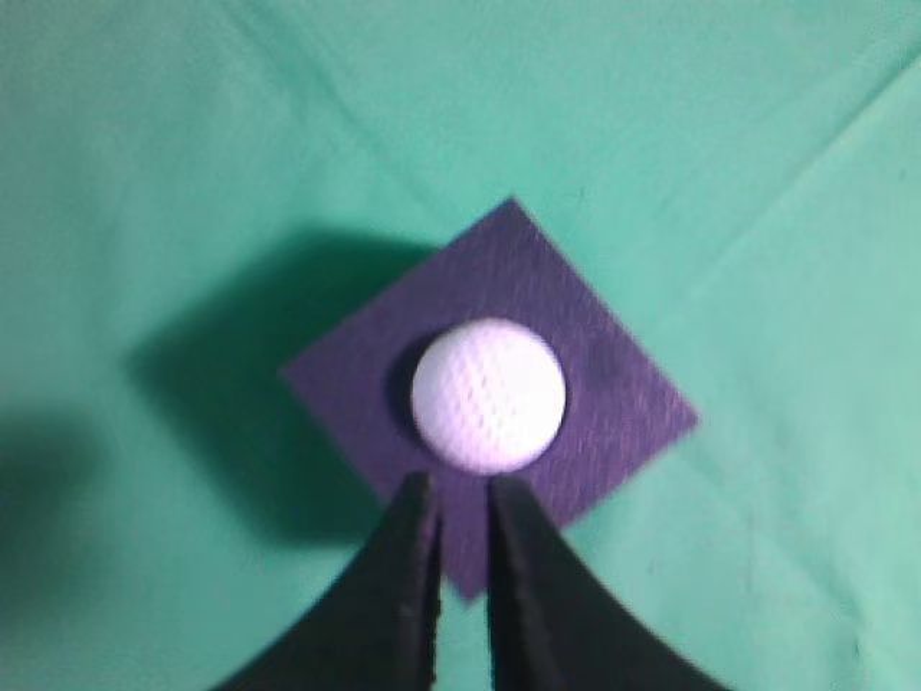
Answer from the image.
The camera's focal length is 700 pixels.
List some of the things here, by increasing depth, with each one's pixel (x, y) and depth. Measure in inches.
white golf ball: [488, 395]; 6.9 in
dark purple square block: [622, 411]; 7.4 in

